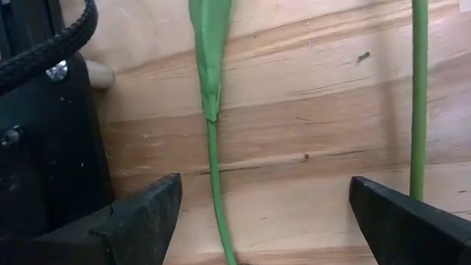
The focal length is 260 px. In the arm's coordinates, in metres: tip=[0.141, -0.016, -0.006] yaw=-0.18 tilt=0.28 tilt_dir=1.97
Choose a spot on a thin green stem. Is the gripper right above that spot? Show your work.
Thin green stem: pixel (215, 189)
Spot straight below the gripper: (271, 184)
Offset right in the picture: about -0.027 m
Offset up in the picture: about -0.003 m
Picture right, in the arm's axes = (cos(yaw), sin(yaw)) = (cos(-0.18), sin(-0.18)) = (0.984, -0.179)
Picture up, in the arm's axes = (-sin(yaw), cos(yaw)) = (0.179, 0.984)
Move = offset right * picture right + offset up * picture up = -0.027 * (0.984, -0.179) + (-0.003) * (0.179, 0.984) = (-0.027, 0.002) m
Goal = tip + move = (0.141, -0.016) + (-0.027, 0.002) = (0.114, -0.014) m
Distance to move = sqrt((-0.027)^2 + 0.002^2) = 0.027 m
Lined up (within 0.02 m)? 0.027 >= 0.02, so no
